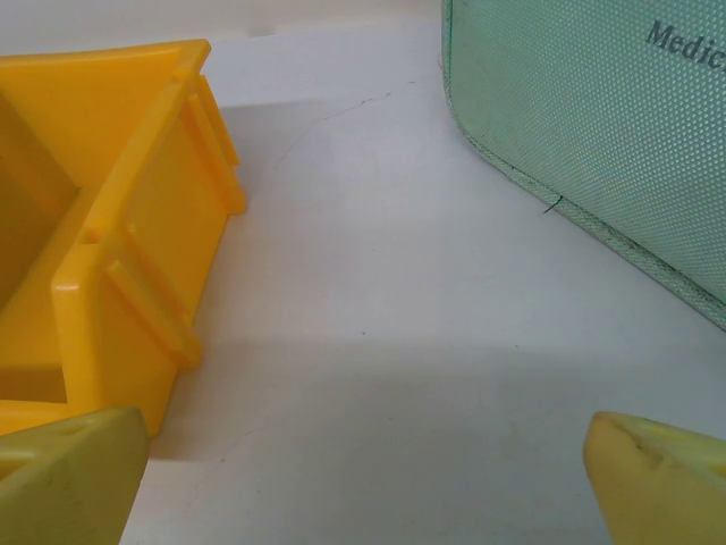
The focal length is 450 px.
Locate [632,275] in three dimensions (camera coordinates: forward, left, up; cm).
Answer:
(18.6, -11.4, -0.1)

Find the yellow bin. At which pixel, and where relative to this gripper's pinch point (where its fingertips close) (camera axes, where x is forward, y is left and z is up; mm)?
[114, 250], offset (35, 73, 40)

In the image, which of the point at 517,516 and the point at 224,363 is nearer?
the point at 517,516

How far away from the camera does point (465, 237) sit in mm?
211

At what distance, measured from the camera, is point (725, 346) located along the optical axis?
0.162 m

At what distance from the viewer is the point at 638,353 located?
0.165m

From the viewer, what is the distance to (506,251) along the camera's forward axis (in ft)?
0.665

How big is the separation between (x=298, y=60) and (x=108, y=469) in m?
0.329

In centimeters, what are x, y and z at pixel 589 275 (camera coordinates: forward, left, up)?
(18.9, -9.7, -0.1)

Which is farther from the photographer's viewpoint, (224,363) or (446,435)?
(224,363)

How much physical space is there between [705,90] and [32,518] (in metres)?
0.188

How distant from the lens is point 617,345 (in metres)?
0.168

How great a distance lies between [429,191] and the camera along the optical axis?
9.20 inches

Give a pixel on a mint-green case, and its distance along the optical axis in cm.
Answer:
[590,136], 17.3 cm

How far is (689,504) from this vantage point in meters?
0.067

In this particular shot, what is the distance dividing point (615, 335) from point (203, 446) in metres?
0.161

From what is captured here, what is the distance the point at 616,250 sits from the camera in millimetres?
192

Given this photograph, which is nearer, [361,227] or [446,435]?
[446,435]

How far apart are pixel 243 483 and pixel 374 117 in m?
0.220
